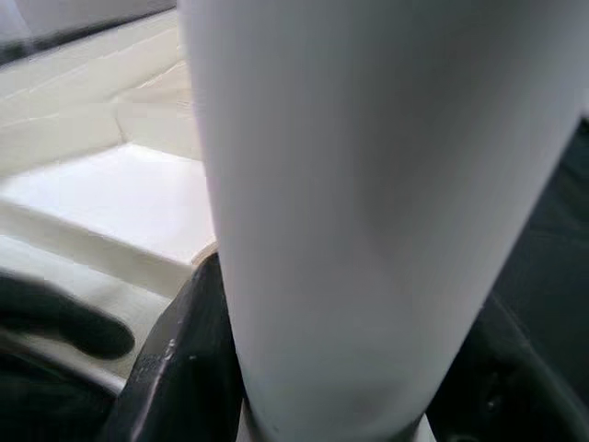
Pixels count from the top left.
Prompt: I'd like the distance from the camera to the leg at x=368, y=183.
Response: roughly 0.043 meters

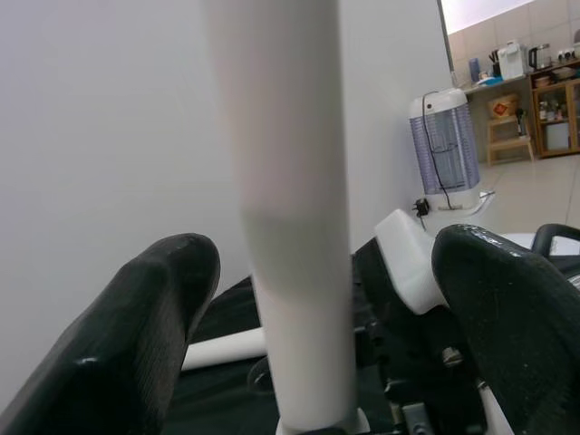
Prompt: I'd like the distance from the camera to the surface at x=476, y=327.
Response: roughly 0.083 meters

